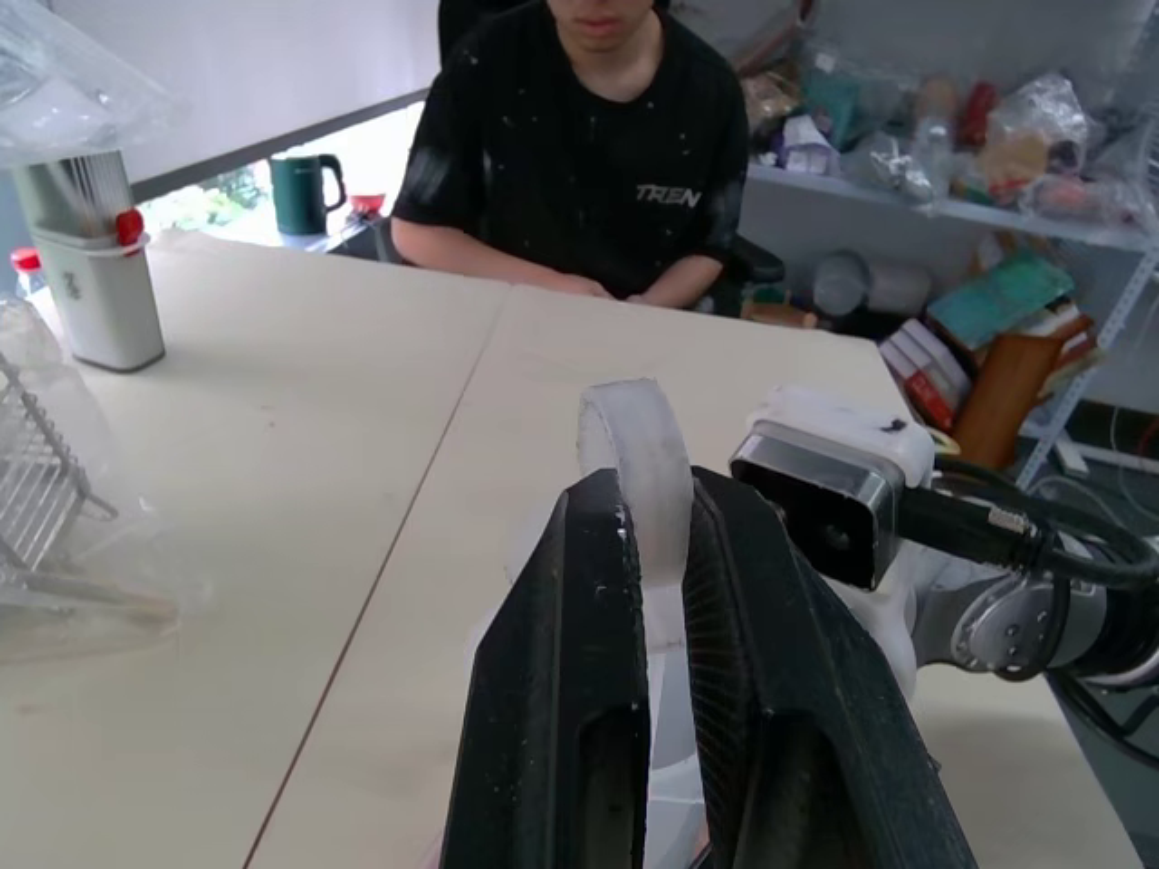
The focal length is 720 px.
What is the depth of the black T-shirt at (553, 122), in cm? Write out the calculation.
Actual size ~ 41.8 cm
Endpoints: (437, 81), (740, 190)
Size in the image = sqrt((740 - 437)**2 + (190 - 81)**2) = 322 px
Depth = focal length * actual size / size in the image = 720 * 41.8 / 322 = 93.5 cm
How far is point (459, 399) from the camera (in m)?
0.546
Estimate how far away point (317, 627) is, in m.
0.358
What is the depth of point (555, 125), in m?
0.883
